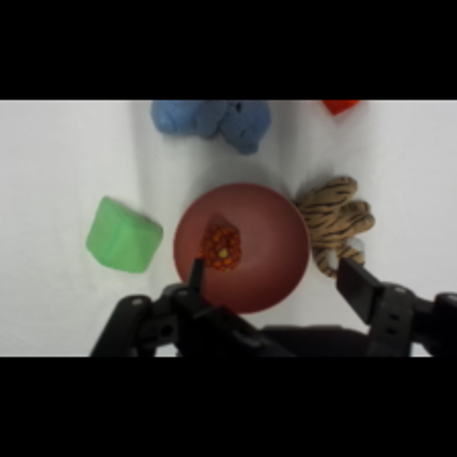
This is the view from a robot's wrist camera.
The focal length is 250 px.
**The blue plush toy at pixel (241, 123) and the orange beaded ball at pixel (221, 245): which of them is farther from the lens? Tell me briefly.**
The orange beaded ball is the more distant one.

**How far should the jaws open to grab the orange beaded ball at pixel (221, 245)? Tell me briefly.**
I'd estimate 5.5 centimetres.

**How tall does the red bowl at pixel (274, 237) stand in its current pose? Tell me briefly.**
I'd say 5.5 centimetres.

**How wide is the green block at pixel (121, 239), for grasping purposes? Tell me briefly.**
Just about 8.7 centimetres.

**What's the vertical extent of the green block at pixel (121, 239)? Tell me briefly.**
I'd say 4.8 centimetres.

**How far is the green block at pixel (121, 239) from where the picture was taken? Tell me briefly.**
The camera is 32.7 centimetres from the green block at pixel (121, 239).

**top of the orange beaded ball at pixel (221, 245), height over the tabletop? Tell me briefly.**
Its top is 3.7 centimetres up.

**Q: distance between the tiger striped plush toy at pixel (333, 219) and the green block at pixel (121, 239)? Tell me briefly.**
About 27.7 centimetres, straight-line.

